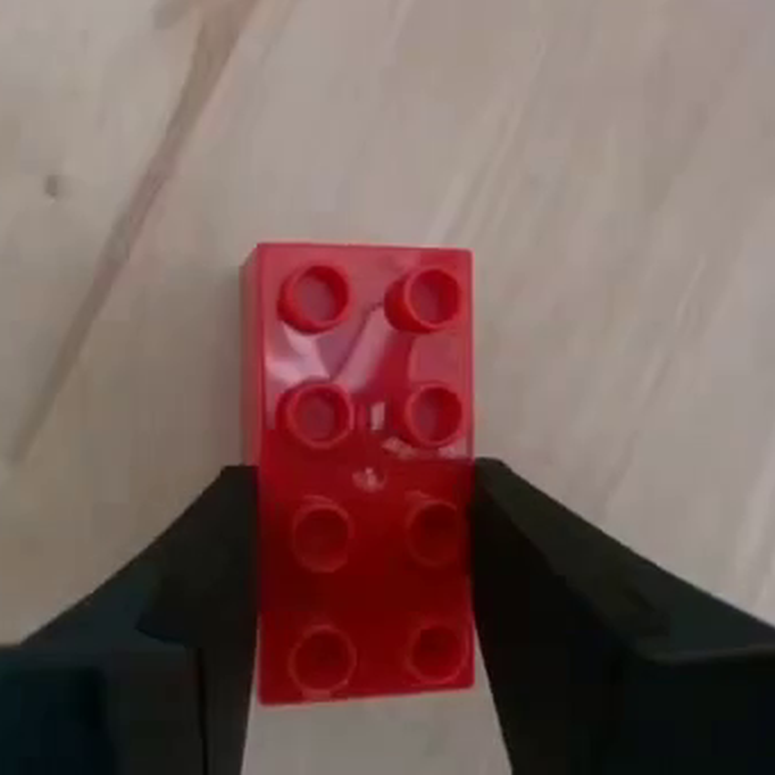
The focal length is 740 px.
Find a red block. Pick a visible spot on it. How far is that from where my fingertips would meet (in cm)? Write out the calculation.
Where the fingertips would meet: pixel (351, 496), depth ≈ 10.9 cm
Red block: pixel (364, 414), depth ≈ 10.1 cm
Forward = object depth − fingertip depth = 10.1 − 10.9 = -0.8 cm
Right of the fingertips ≈ 0.1 cm
Down from the fingertips ≈ -1.2 cm
Total distance = √(forward² + right² + down²) = √((-0.8)² + 0.1² + (-1.2)²) = 1.4 cm
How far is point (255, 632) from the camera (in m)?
0.10
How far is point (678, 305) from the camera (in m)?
0.14
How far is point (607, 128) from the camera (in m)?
0.14
